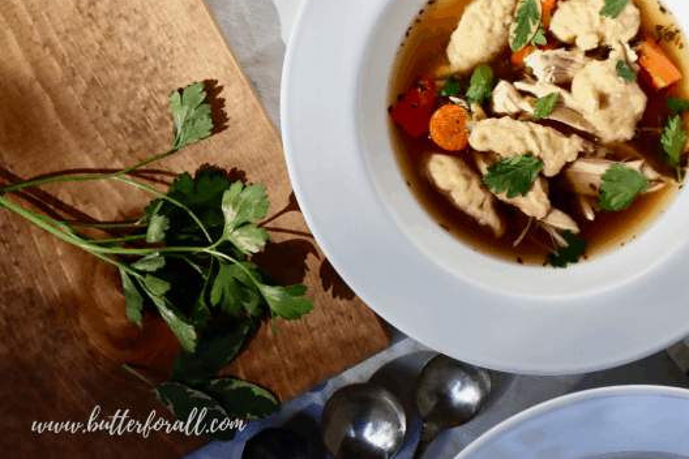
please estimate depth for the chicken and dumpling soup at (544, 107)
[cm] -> approx. 26.3 cm
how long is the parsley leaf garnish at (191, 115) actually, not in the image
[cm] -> approx. 2.7 cm
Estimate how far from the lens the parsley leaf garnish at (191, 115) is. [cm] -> approx. 24.1 cm
